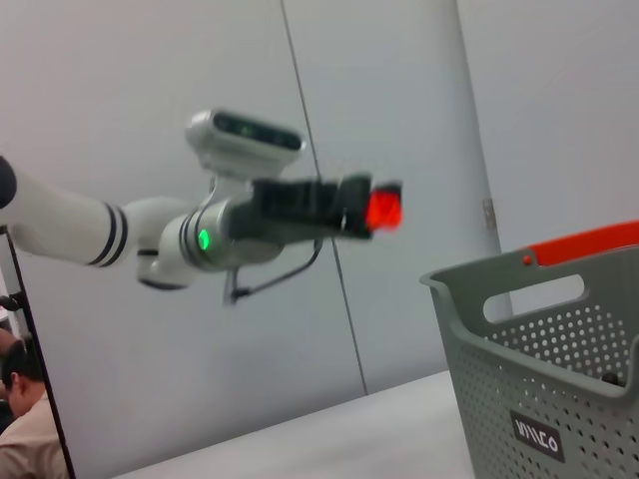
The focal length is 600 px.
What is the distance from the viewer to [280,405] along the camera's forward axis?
85.4cm

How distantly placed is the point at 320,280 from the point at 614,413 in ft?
1.863

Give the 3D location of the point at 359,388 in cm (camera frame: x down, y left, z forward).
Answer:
(21.4, -5.0, 88.7)

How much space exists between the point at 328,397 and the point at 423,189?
13.22 inches

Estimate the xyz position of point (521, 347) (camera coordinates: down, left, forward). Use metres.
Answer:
(0.103, -0.192, 0.598)

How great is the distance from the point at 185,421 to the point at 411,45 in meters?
0.616

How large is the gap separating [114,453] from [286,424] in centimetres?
22.4

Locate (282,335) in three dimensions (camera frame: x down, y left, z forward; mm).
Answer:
(132, 62, 852)

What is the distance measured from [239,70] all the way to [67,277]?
1.152 ft

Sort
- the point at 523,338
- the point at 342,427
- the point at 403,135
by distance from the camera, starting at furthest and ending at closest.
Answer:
the point at 403,135, the point at 342,427, the point at 523,338

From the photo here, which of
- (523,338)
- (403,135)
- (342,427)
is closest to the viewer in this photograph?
(523,338)

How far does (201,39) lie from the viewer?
0.802m

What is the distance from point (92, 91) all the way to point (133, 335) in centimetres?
31.7

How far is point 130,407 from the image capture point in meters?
0.798

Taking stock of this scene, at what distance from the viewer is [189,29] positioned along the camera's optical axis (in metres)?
0.797

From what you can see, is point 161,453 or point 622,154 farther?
point 161,453

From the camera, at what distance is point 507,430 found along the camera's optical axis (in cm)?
44.2

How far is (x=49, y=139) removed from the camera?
0.760 metres

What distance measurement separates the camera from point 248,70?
821 mm

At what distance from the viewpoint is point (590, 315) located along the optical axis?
60.8 cm

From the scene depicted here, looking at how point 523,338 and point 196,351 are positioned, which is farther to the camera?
point 196,351

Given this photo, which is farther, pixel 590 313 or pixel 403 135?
pixel 403 135

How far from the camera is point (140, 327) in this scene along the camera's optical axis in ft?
2.620
